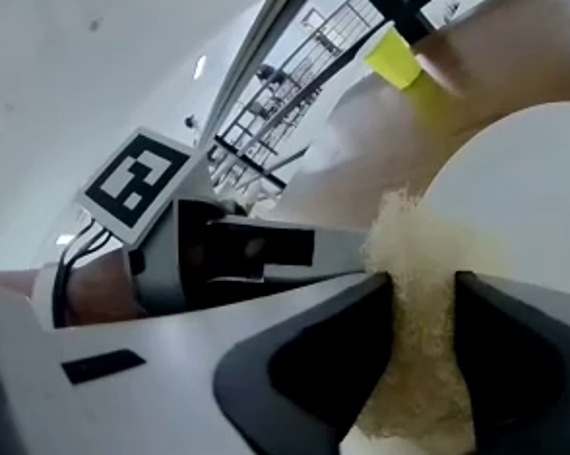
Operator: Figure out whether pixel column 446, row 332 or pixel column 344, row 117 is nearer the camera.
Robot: Pixel column 446, row 332
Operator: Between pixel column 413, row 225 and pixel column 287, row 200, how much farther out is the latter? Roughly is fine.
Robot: 0.43 m
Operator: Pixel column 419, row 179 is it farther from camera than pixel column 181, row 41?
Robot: No
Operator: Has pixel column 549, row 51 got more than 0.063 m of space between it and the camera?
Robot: Yes
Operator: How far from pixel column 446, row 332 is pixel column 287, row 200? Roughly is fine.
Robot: 0.45 m
